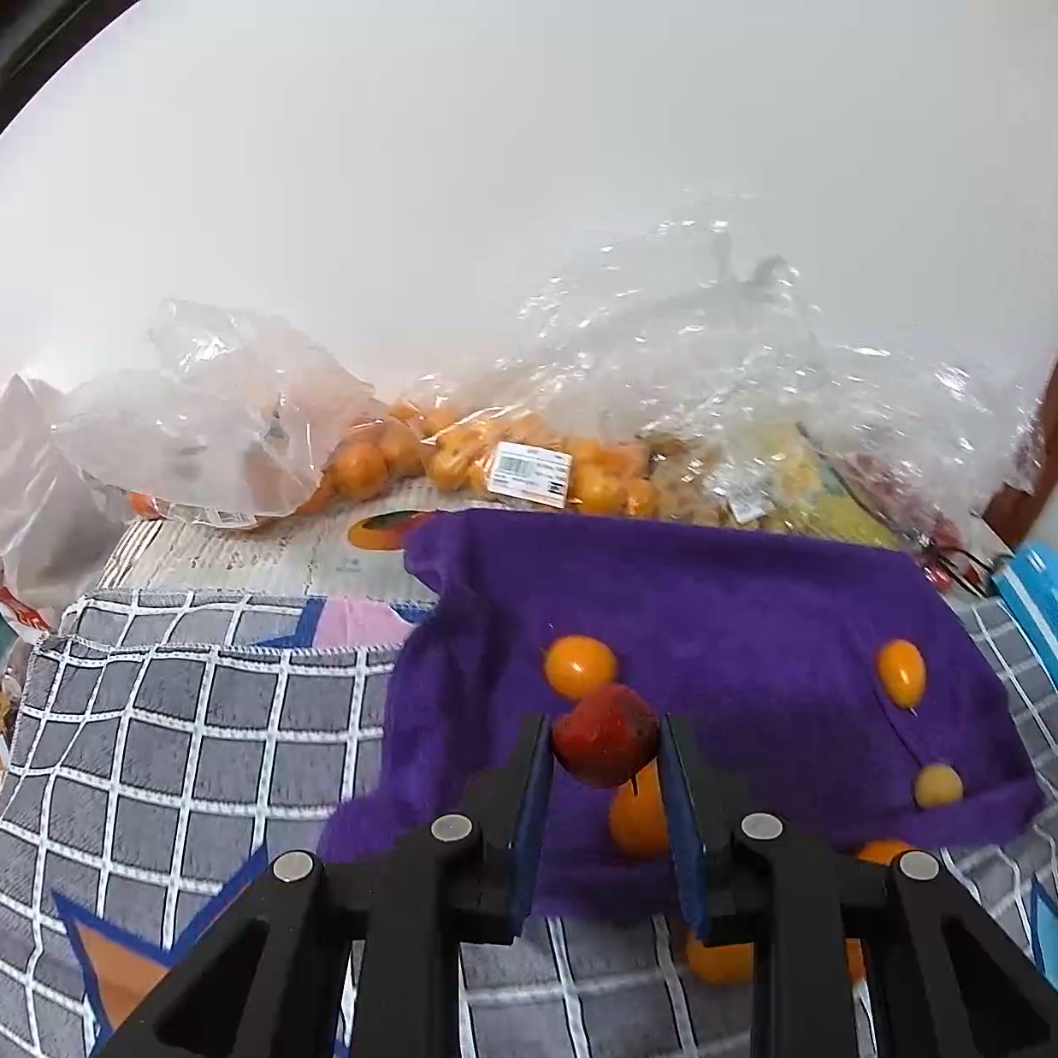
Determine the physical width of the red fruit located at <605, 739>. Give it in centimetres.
Roughly 2 centimetres
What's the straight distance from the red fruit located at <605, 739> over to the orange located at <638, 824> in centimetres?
Roughly 9 centimetres
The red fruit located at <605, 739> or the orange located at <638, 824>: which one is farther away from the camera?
The orange
